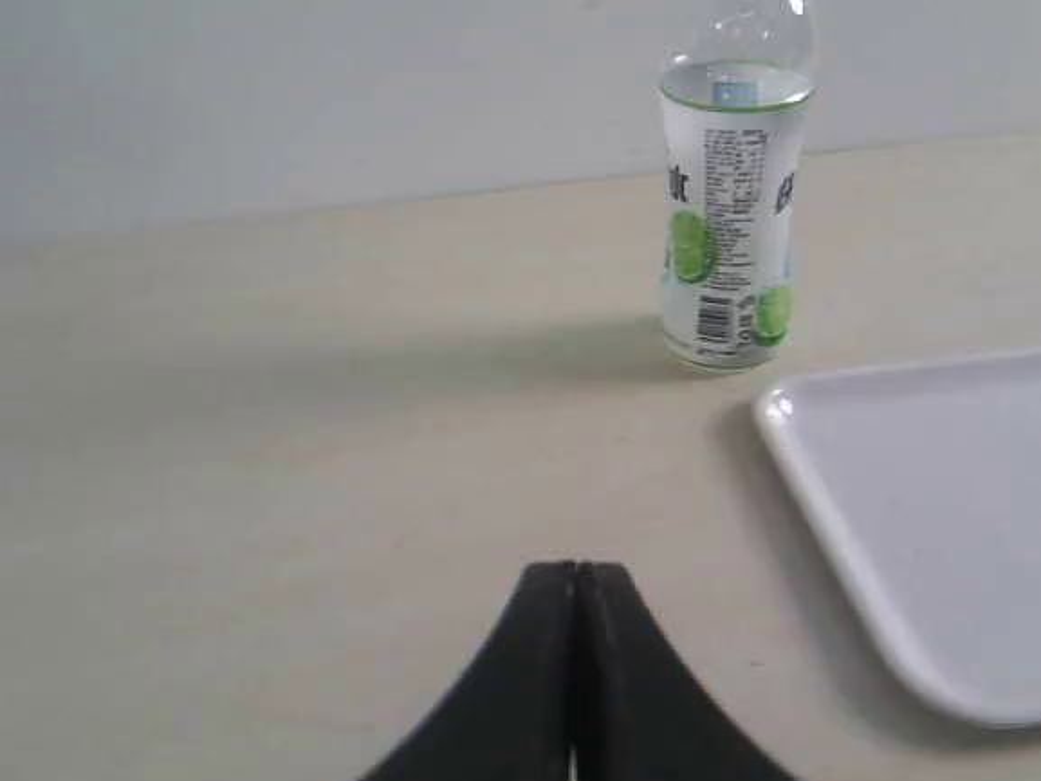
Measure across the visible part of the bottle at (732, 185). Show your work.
Physical span ≈ 5.6 cm
Edge pixels: (668, 185), (794, 185)
Span in pixels = 794 − 668 = 126 px
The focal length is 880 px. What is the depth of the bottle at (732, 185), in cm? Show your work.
Distance from the camera = focal length × physical span / span in pixels = 880 × 5.6 / 126 = 39.1 cm
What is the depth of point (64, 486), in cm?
40.7
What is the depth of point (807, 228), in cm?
57.7
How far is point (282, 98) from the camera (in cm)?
59.2
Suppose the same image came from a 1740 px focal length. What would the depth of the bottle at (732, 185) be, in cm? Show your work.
Distance from the camera = focal length × physical span / span in pixels = 1740 × 5.6 / 126 = 77.3 cm
